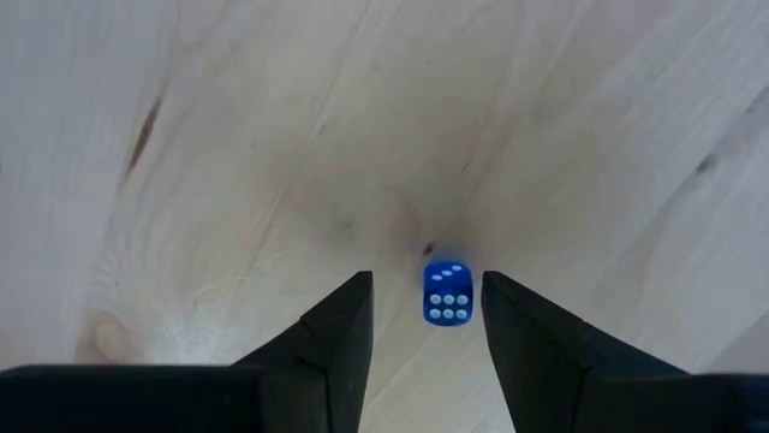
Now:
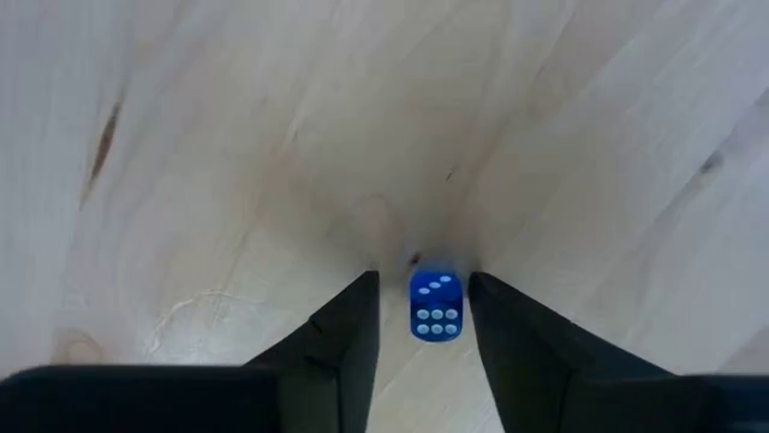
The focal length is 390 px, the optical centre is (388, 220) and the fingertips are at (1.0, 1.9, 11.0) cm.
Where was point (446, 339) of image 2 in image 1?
[457, 324]
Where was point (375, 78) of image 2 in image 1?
[397, 79]
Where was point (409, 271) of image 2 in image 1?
[423, 259]
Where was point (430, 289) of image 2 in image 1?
[443, 276]
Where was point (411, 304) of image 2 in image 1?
[424, 291]
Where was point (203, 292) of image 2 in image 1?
[227, 278]
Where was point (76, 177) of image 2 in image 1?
[114, 167]
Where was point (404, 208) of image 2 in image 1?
[419, 201]
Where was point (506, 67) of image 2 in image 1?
[518, 72]
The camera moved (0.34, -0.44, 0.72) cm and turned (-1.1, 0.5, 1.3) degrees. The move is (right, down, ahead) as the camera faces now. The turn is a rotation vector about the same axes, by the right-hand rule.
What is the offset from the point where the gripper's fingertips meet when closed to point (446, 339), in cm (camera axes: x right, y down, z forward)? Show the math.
Match in image 1: (457, 324)
Lens distortion: small
Without the rotation = (457, 324) rotated by (1.1, -0.5, -1.3) degrees = (455, 314)
Disparity in y = 314 - 339 = -25 px
Pixels from centre = 314 - 220 = 94 px
Depth = (focal length × move down - pixels from centre × move ahead) / disparity = (390 × (-0.44) - 94 × 0.72) / (-25) = (-171.6 - 67.68) / (-25) = -239.28 / (-25) = 9.6 cm
Right of the camera = (x - centre x) × depth / focal length = (446 - 388) × 9.6 / 390 = 1.4 cm
Down from the camera = (y - centre y) × depth / focal length = (339 - 220) × 9.6 / 390 = 2.9 cm
From the fingertips = (right, down, depth) - fingertips = (1.4, 2.9, 9.6) - (1.0, 1.9, 11.0) = (0.4, 1.0, -1.4) cm
Between the fingers? yes
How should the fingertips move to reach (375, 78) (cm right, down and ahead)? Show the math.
Match in image 1: (397, 79)
Lens distortion: small
Without the rotation = (397, 79) rotated by (1.1, -0.5, -1.3) degrees = (390, 70)
Disparity in x = 390 - 375 = 15 px
Pixels from centre = 390 - 388 = 2 px
Depth = (focal length × move right - pixels from centre × move ahead) / disparity = (390 × 0.34 - 2 × 0.72) / 15 = (132.6 - 1.44) / 15 = 131.16 / 15 = 8.7 cm
Right of the camera = (x - centre x) × depth / focal length = (375 - 388) × 8.7 / 390 = -0.3 cm
Down from the camera = (y - centre y) × depth / focal length = (78 - 220) × 8.7 / 390 = -3.2 cm
From the fingertips = (right, down, depth) - fingertips = (-0.3, -3.2, 8.7) - (1.0, 1.9, 11.0) = (-1.3, -5.1, -2.3) cm
Between the fingers? no
